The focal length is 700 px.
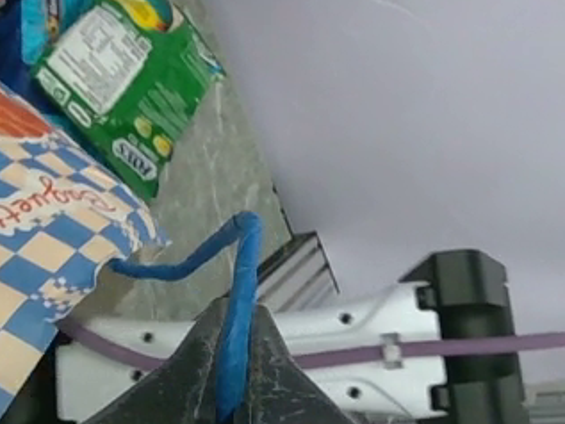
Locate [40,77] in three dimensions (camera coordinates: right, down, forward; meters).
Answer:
(-0.173, -0.096, 0.495)

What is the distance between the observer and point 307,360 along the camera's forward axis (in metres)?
0.320

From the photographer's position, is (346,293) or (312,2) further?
(346,293)

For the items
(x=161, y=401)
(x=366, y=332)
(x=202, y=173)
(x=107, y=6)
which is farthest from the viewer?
(x=202, y=173)

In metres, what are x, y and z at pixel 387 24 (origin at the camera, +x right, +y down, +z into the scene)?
(0.121, -0.217, 0.814)

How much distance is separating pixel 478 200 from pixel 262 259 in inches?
10.59

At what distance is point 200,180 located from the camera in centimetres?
77.1

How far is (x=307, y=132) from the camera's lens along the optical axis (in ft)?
2.970

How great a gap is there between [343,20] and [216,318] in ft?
2.457

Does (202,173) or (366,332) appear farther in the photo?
(202,173)

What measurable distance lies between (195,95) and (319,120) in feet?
1.050

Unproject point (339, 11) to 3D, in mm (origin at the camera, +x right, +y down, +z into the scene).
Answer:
(67, -237, 832)

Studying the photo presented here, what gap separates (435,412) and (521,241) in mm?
574

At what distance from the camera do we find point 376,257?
927 millimetres

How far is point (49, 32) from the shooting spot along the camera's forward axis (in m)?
0.518

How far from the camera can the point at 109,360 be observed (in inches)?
12.19

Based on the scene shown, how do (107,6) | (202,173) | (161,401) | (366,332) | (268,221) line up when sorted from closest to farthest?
1. (161,401)
2. (366,332)
3. (107,6)
4. (202,173)
5. (268,221)

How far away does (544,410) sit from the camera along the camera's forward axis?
87.7cm

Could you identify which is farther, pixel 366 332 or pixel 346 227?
pixel 346 227

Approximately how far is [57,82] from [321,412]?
0.465 m

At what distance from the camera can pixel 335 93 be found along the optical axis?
2.855 ft

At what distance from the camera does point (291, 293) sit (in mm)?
870

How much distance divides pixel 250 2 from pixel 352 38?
0.140 meters
